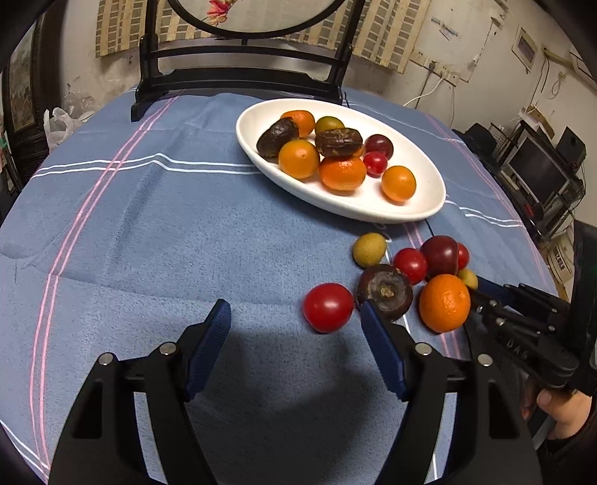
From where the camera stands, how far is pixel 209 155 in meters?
0.222

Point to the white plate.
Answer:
[417, 212]

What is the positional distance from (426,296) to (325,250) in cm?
8.7

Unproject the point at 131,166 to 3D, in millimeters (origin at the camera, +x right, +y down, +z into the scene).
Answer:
(-175, -85, 188)

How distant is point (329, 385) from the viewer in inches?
4.64

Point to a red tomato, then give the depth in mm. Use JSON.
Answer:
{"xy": [327, 306], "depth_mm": 126}

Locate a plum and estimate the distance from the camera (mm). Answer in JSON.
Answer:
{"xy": [440, 256], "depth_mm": 160}

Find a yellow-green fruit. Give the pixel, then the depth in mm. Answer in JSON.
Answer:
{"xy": [369, 249], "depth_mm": 163}

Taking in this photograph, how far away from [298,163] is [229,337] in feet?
0.484

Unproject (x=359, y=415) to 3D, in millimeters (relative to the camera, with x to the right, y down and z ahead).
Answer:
(39, 103, 107)

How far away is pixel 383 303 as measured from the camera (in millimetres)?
140

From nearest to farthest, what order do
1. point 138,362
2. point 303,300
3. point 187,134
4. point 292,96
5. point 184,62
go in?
point 138,362
point 303,300
point 187,134
point 292,96
point 184,62

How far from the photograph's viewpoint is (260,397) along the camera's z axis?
0.107 meters

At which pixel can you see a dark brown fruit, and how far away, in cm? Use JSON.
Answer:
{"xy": [385, 291], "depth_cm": 14.4}

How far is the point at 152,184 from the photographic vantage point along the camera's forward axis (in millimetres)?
179

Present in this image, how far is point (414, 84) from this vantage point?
33.37 inches

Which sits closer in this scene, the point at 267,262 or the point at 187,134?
the point at 267,262

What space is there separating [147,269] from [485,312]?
258 mm

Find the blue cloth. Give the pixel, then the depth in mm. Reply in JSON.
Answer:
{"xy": [149, 231], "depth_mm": 151}

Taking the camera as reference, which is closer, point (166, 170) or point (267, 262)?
point (267, 262)

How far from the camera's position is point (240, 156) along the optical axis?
0.230 meters

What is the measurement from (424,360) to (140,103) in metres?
0.449

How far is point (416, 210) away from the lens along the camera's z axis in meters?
0.212
